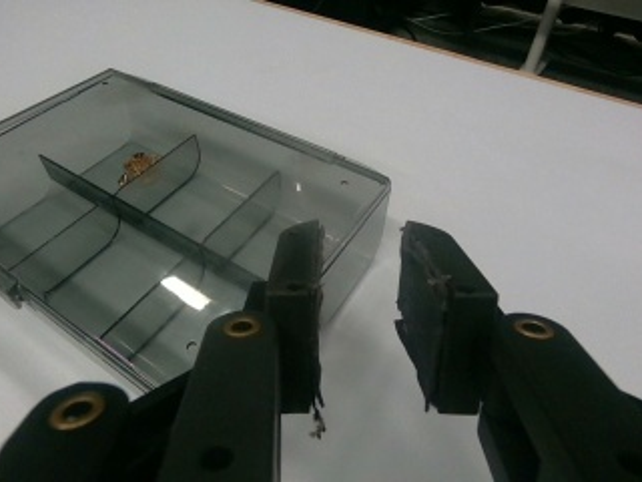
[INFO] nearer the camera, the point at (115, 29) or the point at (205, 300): the point at (205, 300)
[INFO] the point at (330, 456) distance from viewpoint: 6.4in
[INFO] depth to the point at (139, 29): 15.8in
